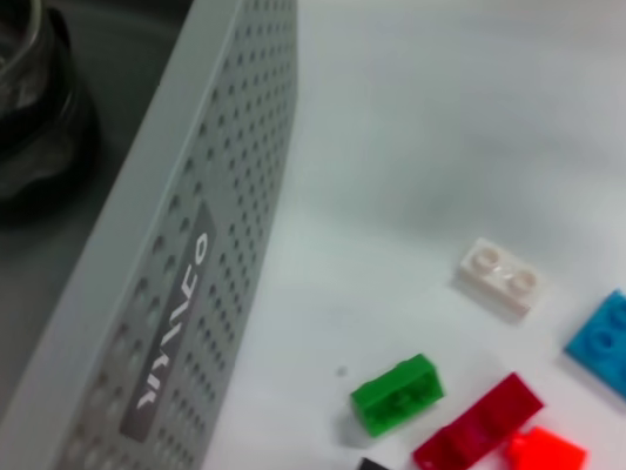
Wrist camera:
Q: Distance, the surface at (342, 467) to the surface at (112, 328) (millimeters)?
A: approx. 163 mm
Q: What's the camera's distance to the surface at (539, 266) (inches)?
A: approx. 11.6 in
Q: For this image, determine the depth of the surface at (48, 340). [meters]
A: approx. 0.115 m
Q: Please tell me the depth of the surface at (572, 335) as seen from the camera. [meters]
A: approx. 0.281 m
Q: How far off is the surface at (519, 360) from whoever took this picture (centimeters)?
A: approx. 27.7 cm
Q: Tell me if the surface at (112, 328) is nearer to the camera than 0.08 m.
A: no
